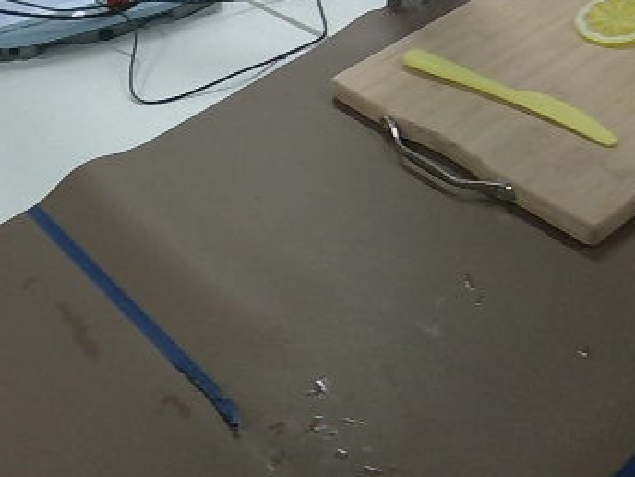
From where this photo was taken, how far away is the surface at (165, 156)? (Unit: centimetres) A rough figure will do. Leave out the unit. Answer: 64
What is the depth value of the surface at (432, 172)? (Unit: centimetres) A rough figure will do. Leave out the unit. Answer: 59
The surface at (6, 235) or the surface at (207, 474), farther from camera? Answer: surface at (6, 235)
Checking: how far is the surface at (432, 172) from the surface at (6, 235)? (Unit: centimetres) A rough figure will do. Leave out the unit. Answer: 30
